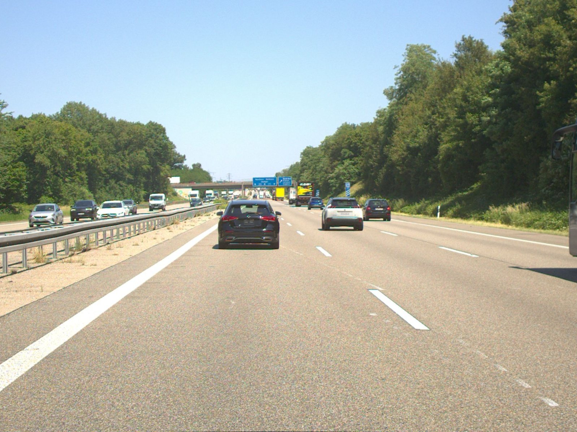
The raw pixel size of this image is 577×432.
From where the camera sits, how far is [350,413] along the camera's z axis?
842 cm

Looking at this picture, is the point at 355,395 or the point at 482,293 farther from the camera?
the point at 482,293

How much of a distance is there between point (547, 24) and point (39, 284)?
200 feet

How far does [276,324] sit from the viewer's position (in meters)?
14.2

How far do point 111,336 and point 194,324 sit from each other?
4.38 ft

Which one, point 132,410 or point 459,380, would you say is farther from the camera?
point 459,380

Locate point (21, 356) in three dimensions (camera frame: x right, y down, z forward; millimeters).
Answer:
(-2429, 1271, 11224)

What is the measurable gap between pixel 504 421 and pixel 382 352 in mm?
3479

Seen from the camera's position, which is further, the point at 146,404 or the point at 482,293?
the point at 482,293

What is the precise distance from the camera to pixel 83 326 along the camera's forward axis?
13.8 meters

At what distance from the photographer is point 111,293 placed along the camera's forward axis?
716 inches

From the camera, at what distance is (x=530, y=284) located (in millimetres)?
20622

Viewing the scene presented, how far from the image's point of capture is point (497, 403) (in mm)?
8848

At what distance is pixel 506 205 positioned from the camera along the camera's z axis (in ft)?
249

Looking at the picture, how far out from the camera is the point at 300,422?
26.6 ft

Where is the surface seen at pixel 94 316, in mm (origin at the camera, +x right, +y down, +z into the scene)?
(-2324, 1197, 14777)

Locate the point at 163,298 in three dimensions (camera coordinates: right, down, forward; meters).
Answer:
(-1.78, 1.17, 17.54)

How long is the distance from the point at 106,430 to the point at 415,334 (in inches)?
238

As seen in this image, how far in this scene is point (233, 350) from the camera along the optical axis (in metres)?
11.8

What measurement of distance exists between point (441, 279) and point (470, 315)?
6.44m

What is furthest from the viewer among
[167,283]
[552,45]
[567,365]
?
[552,45]

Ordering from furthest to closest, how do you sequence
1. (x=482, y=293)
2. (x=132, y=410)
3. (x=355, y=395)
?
(x=482, y=293) → (x=355, y=395) → (x=132, y=410)

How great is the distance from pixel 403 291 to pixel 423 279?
2.66m
